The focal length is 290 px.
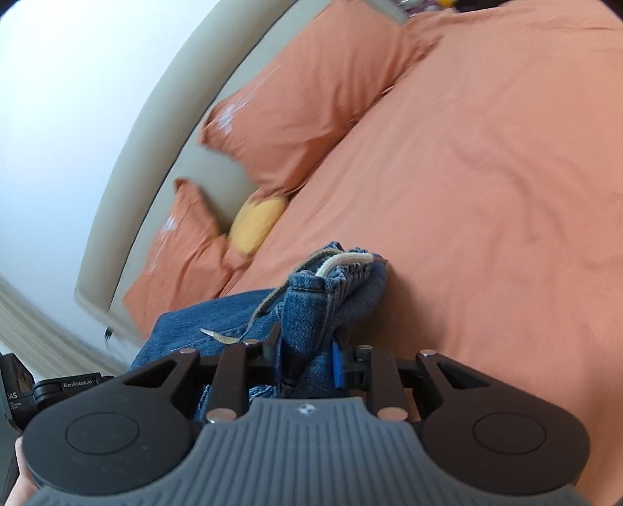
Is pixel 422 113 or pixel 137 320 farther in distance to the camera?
pixel 137 320

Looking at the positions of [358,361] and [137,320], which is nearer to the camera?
[358,361]

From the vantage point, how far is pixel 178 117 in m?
0.865

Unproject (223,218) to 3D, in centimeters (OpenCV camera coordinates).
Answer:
(-30.4, -15.7, 98.5)

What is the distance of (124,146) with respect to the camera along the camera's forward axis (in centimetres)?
88.5

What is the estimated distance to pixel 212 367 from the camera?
86 mm

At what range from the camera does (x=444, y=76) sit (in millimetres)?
395

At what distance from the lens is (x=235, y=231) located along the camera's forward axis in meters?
0.853

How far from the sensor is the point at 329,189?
0.553 m

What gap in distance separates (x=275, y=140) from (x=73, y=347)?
1831 millimetres

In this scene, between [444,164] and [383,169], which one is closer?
[444,164]

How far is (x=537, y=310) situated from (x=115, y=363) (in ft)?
7.031

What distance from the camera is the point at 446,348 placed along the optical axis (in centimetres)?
19.2

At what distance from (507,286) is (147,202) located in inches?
46.80

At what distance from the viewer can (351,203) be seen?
44.1cm

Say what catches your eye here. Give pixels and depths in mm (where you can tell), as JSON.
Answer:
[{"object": "pale drawstring", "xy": [343, 261]}, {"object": "pants", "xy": [312, 311], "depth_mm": 115}]

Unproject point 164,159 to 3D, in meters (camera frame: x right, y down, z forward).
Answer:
(-0.543, -0.387, 0.936)

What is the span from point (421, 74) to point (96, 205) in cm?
135.9
